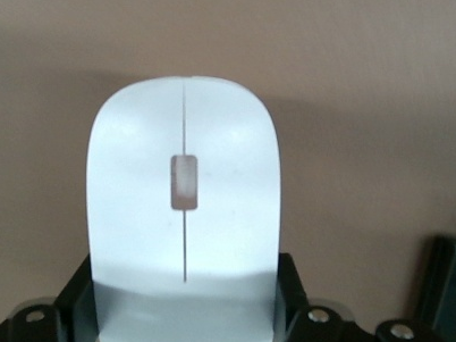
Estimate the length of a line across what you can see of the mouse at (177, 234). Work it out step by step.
Real size: about 5.7 cm
Edges: (89, 234), (278, 234)
Size in the image = 278 - 89 = 189 px
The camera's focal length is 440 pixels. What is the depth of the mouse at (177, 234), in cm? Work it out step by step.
Distance = focal length * real size / size in the image = 440 * 5.7 / 189 = 13.3 cm
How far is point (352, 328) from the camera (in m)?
0.112
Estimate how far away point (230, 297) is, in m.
0.135
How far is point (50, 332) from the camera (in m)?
0.110
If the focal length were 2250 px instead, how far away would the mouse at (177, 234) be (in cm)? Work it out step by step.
Distance = focal length * real size / size in the image = 2250 * 5.7 / 189 = 67.9 cm
